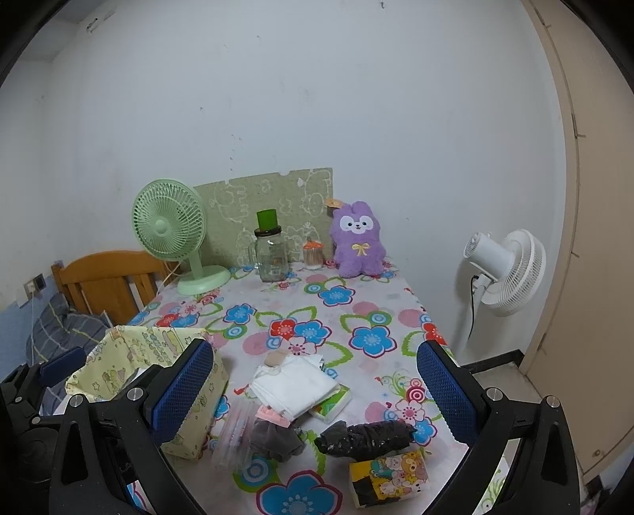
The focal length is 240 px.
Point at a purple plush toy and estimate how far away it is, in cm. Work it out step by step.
Position in the image: (358, 241)
Opposite edges: (334, 244), (380, 237)
Size in pixels = √((380 - 334)² + (244 - 237)²) = 47 px
Physical size ≈ 12.8 cm
Distance = focal length × physical size / size in pixels = 240 × 12.8 / 47 = 65.4 cm
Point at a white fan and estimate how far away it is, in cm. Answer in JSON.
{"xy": [503, 269], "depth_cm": 57.4}
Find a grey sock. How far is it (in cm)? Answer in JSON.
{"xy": [275, 435], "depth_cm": 21.3}
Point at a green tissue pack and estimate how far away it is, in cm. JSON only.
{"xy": [334, 404], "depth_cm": 26.5}
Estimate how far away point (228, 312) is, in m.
0.527
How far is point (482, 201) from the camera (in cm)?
68.9
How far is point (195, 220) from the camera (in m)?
0.529
